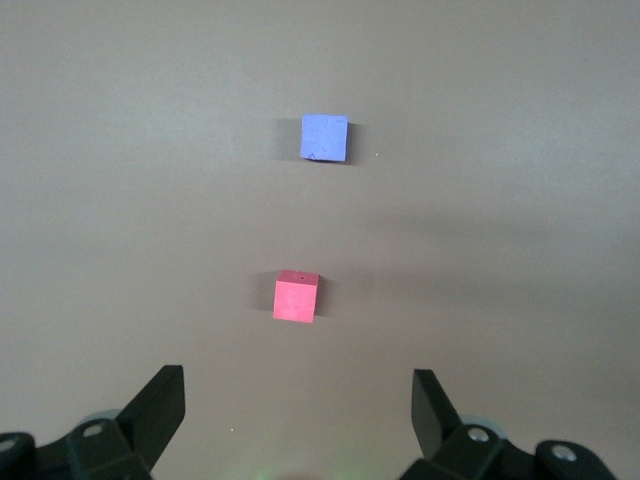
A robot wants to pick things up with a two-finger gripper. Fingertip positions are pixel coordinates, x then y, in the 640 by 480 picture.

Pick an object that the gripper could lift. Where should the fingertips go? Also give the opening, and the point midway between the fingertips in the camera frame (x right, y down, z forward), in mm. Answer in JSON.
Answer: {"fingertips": [[271, 291], [322, 298]], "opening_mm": 80, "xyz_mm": [-41, 78, 601]}

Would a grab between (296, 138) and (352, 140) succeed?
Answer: Yes

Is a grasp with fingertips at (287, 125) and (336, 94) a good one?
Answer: No

